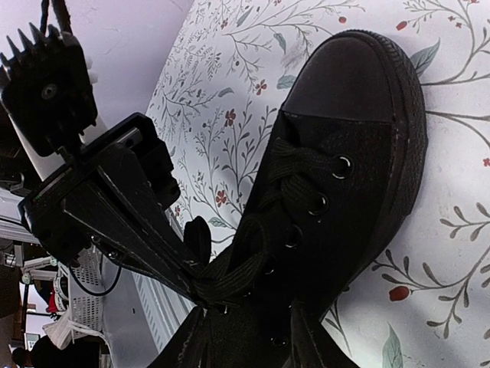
Q: For alignment with the shoe, what lateral step should the arm take? A rough figure will do.
A: Close to 3 cm to the right.
Q: How far sideways must you move the gripper to be aligned with the floral cloth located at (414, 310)? A rough figure will do.
A: About 8 cm to the right, I think.
Q: how far till the fingertips are even with the shoe
A rough figure will do.
A: I'd say 2 cm.
Q: Distance of the floral cloth from the lens? A rough figure will do.
A: Around 9 cm.
